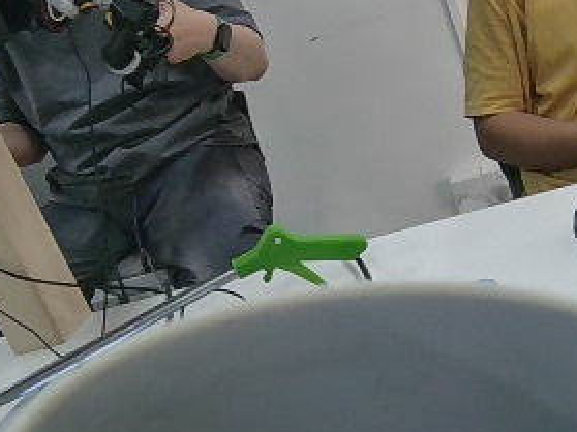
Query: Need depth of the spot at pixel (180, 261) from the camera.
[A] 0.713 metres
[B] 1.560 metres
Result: B
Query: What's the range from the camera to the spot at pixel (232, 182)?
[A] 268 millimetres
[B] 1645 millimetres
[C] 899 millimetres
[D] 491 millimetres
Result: B
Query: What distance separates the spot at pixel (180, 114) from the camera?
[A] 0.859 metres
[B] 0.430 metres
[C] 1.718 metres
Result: C
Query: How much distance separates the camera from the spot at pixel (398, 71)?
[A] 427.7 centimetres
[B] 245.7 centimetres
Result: B
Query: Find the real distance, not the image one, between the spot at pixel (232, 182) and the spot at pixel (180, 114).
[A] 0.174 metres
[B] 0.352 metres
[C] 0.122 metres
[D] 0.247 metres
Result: A
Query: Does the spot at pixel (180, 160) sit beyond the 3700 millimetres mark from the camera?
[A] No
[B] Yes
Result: A
